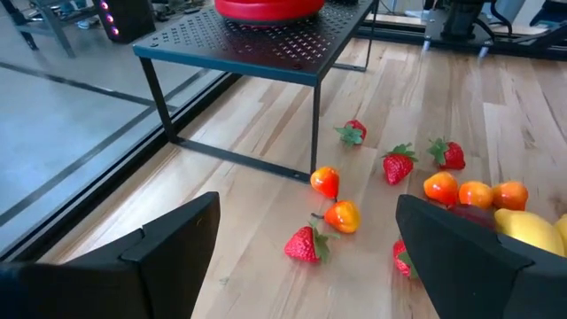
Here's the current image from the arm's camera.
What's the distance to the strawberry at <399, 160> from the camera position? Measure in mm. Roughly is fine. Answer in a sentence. From the lens, the strawberry at <399, 160> is about 326 millimetres away.
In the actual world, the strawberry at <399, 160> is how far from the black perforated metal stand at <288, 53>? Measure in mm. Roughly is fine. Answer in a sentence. The real-world distance between the strawberry at <399, 160> and the black perforated metal stand at <288, 53> is approximately 170 millimetres.
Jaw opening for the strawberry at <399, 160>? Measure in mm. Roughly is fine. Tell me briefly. The true width of the strawberry at <399, 160> is 41 millimetres.
